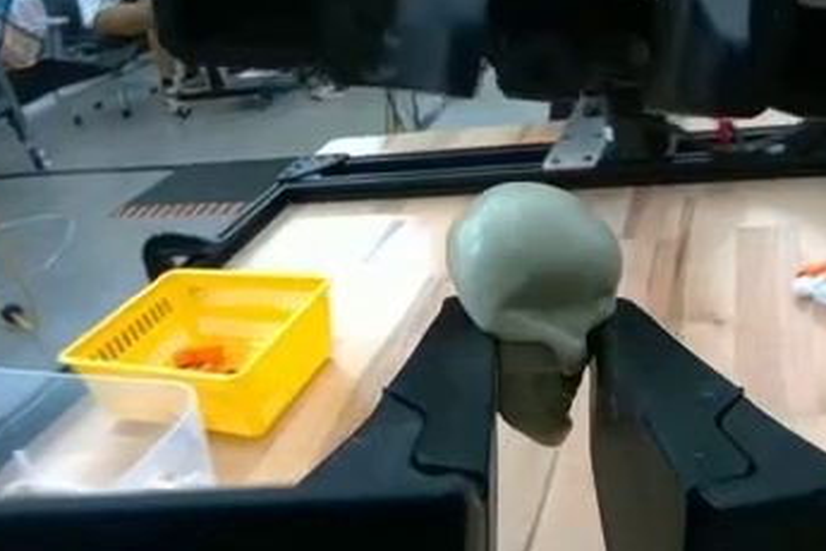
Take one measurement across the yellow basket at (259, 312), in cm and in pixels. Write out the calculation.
Physical span: about 17.2 cm
Opposite edges: (63, 353), (329, 353)
Apparent span = 329 - 63 = 266 px
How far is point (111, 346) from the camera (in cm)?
53.2
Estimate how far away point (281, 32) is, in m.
0.188
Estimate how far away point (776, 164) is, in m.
0.643
